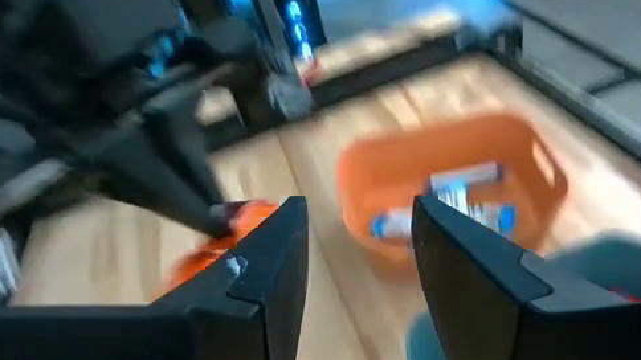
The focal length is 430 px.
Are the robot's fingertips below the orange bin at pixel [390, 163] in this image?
yes
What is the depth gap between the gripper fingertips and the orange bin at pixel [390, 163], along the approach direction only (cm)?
35.7
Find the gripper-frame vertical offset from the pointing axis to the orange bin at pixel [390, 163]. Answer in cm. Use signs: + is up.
-13.5
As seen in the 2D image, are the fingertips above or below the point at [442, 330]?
above
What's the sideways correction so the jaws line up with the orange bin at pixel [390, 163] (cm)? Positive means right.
5.7
